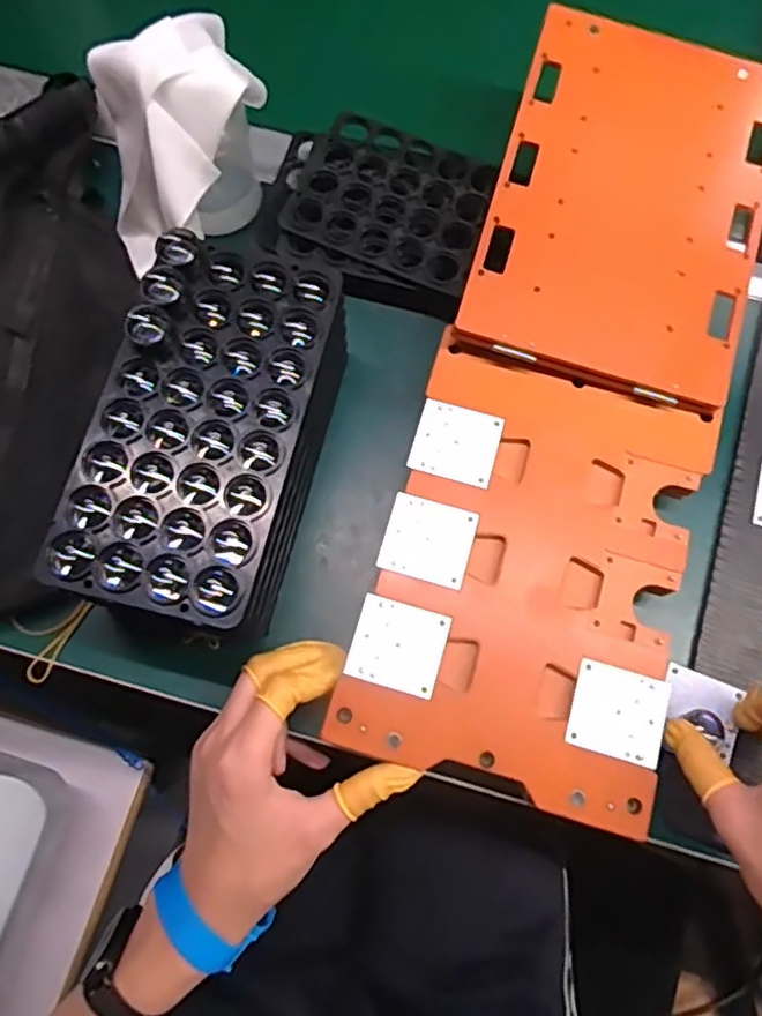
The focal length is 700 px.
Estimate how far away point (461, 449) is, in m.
0.40
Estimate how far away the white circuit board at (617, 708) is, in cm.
36.0
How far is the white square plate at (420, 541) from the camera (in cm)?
38.5
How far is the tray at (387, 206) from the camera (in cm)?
45.2
